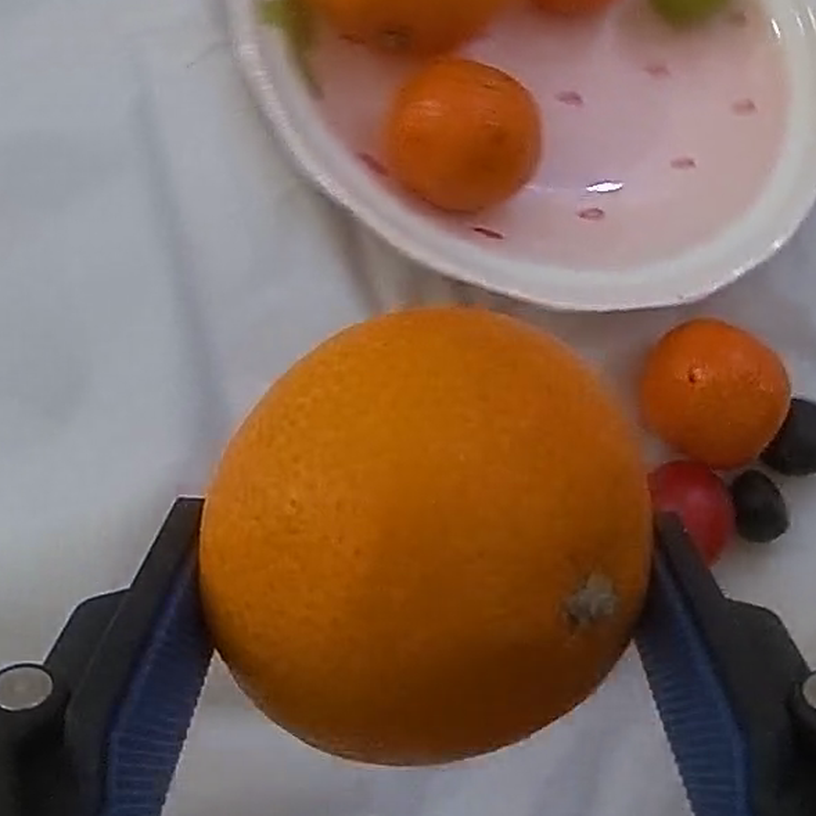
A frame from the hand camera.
Query: What depth does the camera see the big orange @ [423, 567] at (cm)? No need to be exact. Digits only.
Result: 8
Query: Let's figure out how wide the big orange @ [423, 567] is. Report lengths in cm. No need to be exact. Digits only.
Result: 5
